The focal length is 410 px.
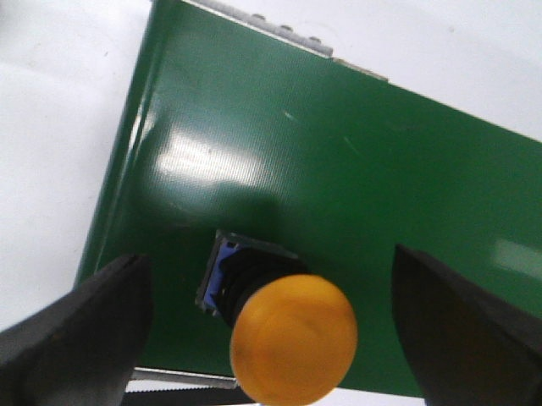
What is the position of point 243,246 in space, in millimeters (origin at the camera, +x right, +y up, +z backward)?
(-11, -25, -166)

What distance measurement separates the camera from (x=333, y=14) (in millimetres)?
260

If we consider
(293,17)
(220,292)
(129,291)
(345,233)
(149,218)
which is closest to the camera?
(129,291)

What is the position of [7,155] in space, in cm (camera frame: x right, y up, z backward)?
(-13.7, 1.5, -21.7)

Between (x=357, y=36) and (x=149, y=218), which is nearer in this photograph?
(x=149, y=218)

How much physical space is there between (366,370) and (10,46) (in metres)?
0.245

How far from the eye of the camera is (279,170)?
0.188 metres

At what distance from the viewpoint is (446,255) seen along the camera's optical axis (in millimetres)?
219

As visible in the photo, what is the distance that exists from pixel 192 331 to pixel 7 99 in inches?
5.95

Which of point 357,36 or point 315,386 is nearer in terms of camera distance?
point 315,386

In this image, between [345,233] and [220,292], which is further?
[345,233]

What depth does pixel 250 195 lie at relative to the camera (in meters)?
0.186

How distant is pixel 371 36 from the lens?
0.269 metres

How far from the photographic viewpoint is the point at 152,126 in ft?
0.559

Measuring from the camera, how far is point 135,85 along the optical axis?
0.171 meters

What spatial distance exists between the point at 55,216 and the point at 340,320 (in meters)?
0.176

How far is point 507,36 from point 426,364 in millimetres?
282

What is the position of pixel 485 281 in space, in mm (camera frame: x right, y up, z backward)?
(117, -53, -228)

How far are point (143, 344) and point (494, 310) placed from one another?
82 millimetres

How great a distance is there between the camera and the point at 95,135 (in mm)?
228

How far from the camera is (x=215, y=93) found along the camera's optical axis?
0.176m

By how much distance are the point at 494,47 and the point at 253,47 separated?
20.7 cm

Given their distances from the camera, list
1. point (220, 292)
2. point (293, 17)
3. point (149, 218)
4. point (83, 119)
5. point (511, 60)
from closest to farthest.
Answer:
point (220, 292)
point (149, 218)
point (83, 119)
point (293, 17)
point (511, 60)
